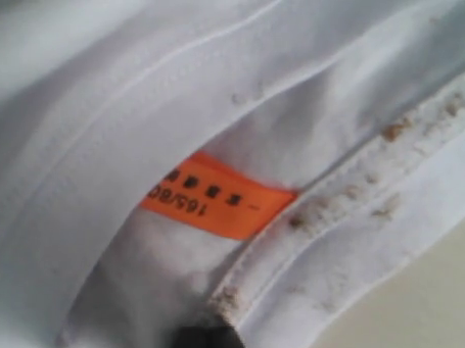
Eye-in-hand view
**Question:** In the real world, how wide is the orange label at <218, 199>? I need it in millimeters.
**Answer:** 15 mm

**Question:** how far is the orange label at <218, 199> from the shirt at <351, 239> in real life
I need it in millimeters.
**Answer:** 29 mm

**Question:** Estimate depth: the shirt at <351, 239>. I need it in millimeters.
**Answer:** 106 mm

